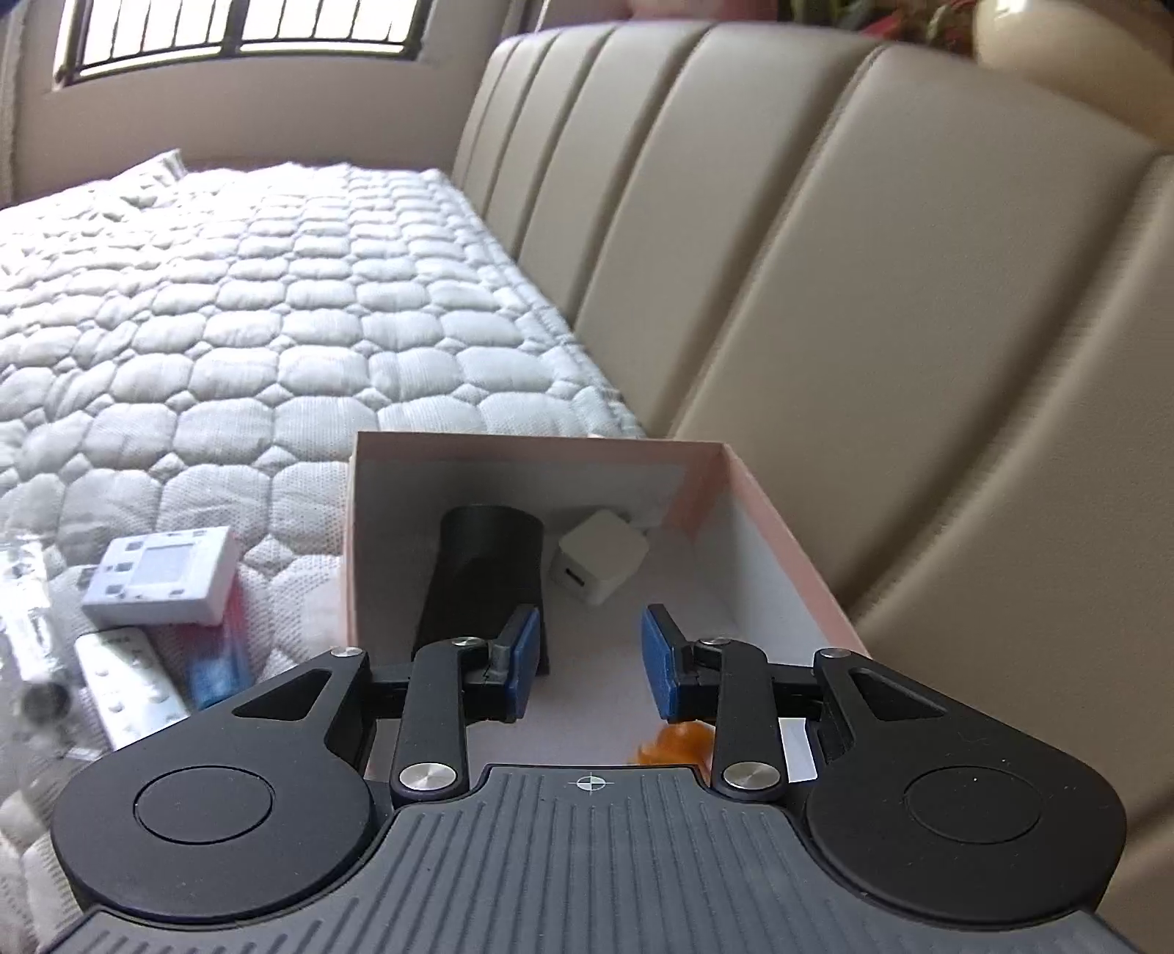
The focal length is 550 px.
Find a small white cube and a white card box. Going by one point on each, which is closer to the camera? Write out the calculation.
Small white cube: at (602, 566), depth ~ 27.5 cm
White card box: at (166, 566), depth ~ 19.4 cm
Compare the depths: 19.4 < 27.5
Answer: white card box
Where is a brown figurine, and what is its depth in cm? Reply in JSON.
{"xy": [672, 745], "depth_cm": 20.4}
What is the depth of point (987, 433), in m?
0.197
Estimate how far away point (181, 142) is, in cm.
121.9
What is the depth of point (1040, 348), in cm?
17.0
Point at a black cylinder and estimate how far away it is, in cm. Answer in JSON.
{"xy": [485, 573], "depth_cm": 23.0}
